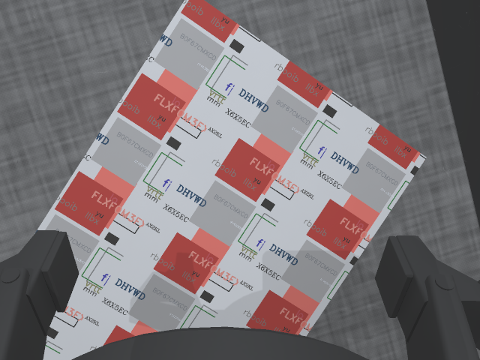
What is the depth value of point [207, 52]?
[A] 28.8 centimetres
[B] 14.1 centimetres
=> [A]
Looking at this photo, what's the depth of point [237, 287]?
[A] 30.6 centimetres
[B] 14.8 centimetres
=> [A]
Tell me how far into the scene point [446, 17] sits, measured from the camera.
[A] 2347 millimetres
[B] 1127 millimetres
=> [B]
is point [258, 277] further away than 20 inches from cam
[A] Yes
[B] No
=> [B]
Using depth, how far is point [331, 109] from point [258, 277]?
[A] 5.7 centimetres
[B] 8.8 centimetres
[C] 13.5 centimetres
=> [C]
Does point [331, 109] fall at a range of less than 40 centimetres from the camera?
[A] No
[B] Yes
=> [B]
